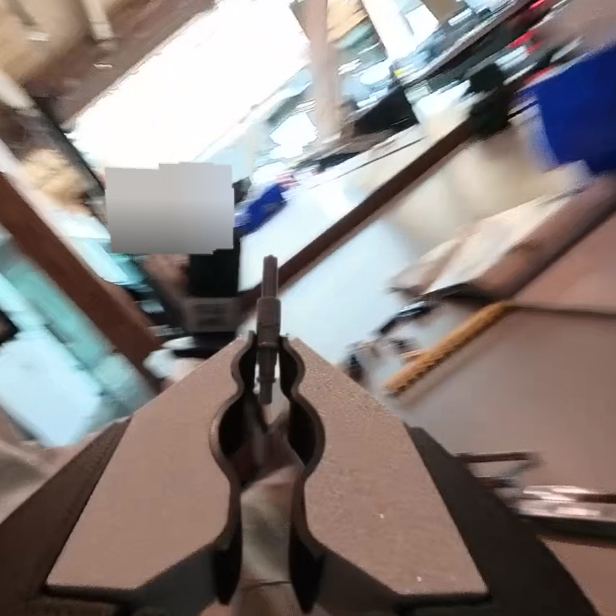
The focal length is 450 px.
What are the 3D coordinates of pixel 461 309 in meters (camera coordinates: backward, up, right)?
(-0.380, -0.005, 0.120)

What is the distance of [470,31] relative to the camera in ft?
10.073

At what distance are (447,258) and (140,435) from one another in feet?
1.412

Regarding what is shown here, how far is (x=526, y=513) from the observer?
18.2 cm

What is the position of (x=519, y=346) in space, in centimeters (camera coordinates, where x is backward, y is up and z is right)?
(-29.2, -2.7, 12.9)

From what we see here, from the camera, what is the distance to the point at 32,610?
52mm

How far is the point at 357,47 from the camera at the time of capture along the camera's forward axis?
308.9 centimetres

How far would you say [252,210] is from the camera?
218.3 cm

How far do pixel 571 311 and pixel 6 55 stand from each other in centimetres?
621.4

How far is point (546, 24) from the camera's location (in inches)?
14.05

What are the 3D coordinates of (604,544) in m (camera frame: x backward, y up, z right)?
(-0.162, -0.087, 0.106)

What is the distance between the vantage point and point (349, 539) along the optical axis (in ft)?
0.219

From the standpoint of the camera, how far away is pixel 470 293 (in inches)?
14.52

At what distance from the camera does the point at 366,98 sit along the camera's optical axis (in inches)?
119.57
